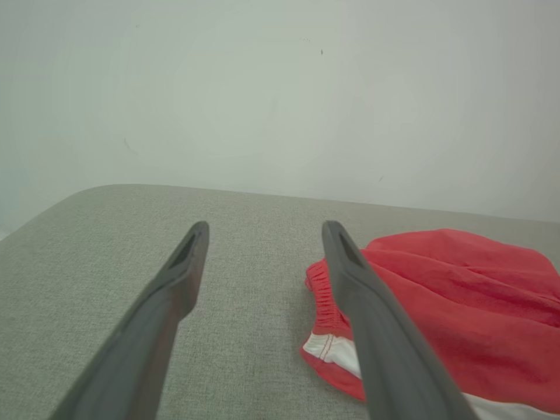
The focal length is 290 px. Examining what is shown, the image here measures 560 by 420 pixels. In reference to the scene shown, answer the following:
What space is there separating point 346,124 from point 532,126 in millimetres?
424

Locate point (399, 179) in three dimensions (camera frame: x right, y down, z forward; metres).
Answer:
(0.284, -0.072, 0.692)

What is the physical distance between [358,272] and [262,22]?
1.992 feet

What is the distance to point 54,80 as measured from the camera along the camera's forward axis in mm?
568

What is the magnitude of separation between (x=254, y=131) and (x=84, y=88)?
375mm

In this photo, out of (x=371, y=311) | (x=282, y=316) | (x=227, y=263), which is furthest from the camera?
(x=227, y=263)

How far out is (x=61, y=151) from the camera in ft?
2.050

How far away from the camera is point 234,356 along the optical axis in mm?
215

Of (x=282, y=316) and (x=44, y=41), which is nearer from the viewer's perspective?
(x=282, y=316)

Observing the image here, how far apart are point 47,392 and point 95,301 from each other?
0.273ft

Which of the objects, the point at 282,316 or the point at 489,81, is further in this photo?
the point at 489,81

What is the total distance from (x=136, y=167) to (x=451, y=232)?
63.5 centimetres

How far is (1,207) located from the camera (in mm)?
671

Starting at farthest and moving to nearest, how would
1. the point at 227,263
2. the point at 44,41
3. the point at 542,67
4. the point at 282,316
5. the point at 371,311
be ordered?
the point at 542,67 → the point at 44,41 → the point at 227,263 → the point at 282,316 → the point at 371,311

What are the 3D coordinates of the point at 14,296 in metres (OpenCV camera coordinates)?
(-0.249, 0.081, 0.239)

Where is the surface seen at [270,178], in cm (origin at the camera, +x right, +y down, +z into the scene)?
(-2.2, -7.4, 67.7)

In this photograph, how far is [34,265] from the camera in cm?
28.0

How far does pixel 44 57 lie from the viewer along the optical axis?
1.803 ft

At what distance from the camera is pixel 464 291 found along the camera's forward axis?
24.9 cm

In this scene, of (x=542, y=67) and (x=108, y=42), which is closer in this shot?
(x=108, y=42)

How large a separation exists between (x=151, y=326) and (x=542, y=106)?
2.878 feet

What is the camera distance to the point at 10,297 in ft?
0.782

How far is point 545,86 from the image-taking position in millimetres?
622
